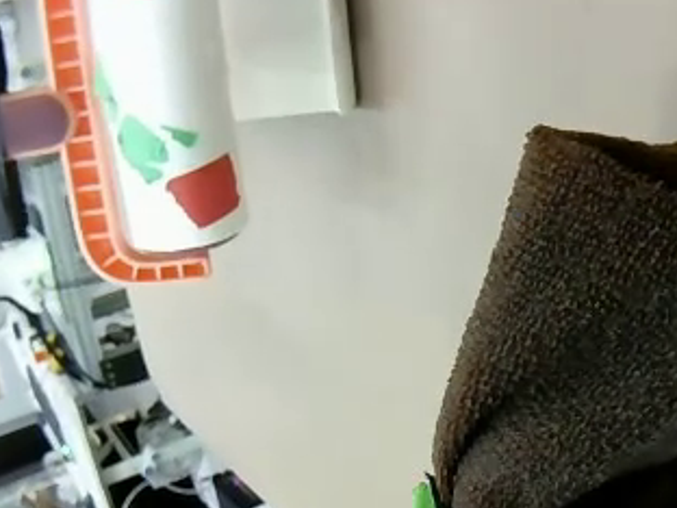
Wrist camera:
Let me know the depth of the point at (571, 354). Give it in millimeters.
About 117 mm
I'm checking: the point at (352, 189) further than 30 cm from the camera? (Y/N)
Y
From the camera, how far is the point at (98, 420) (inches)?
About 88.4 in
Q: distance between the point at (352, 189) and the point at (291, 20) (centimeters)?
About 8.5 cm
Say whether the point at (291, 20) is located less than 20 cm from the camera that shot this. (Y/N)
N
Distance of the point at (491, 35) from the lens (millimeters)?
About 263 mm
